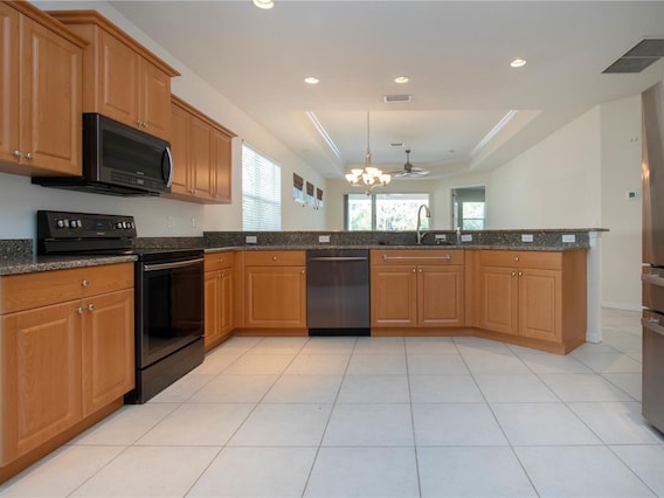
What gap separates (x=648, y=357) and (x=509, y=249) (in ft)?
5.43

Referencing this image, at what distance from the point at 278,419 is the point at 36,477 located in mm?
1074

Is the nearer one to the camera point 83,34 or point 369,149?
point 83,34

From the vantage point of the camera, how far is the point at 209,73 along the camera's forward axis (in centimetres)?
388

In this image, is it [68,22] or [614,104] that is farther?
[614,104]

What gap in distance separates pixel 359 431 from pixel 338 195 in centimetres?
973

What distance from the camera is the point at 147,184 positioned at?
8.66 feet

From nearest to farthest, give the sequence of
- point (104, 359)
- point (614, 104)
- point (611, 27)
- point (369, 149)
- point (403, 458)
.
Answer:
point (403, 458) < point (104, 359) < point (611, 27) < point (614, 104) < point (369, 149)

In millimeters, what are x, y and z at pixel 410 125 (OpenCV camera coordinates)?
(1415, -2204, 6976)

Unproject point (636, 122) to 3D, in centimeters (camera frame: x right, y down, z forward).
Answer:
(382, -159, 483)

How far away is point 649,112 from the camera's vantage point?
1885 mm

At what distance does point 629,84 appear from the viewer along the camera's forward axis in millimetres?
4351

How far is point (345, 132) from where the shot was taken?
7.52m

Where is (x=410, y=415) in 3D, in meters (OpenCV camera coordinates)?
(0.44, 0.93, 2.18)

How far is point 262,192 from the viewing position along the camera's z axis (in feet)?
19.6

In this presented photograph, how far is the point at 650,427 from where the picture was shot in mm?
1996

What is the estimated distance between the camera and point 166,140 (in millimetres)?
2880

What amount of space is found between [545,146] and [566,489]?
21.3 feet

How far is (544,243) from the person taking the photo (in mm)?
3640

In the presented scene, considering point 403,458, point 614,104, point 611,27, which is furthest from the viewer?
point 614,104

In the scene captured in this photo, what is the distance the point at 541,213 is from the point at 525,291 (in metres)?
4.18

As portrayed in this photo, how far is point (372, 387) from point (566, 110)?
15.6ft

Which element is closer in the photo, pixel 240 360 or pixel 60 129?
pixel 60 129
